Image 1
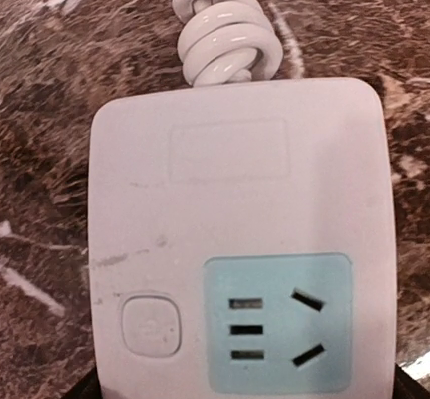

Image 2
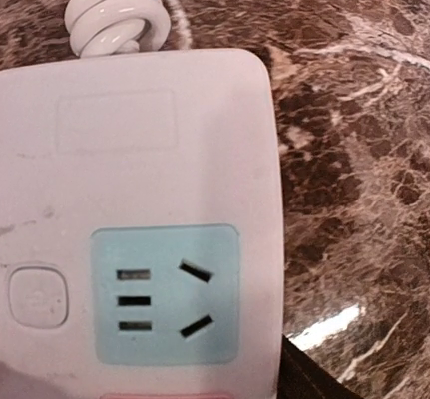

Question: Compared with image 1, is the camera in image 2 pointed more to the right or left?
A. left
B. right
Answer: B

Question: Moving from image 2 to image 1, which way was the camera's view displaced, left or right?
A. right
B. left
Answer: B

